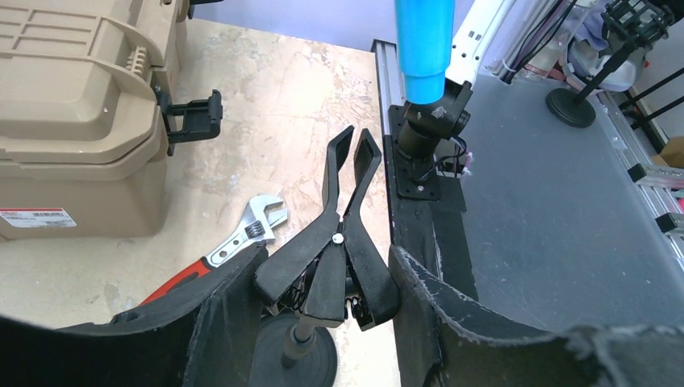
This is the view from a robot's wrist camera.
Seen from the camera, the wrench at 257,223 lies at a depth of 44.6 centimeters.
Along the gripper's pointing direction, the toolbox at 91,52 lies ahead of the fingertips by 18.4 centimeters.
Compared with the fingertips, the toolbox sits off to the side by 19.3 centimeters to the left.
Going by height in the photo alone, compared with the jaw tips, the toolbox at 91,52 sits higher.
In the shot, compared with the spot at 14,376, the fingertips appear higher.
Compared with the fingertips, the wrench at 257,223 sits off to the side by 10.7 centimeters to the left.
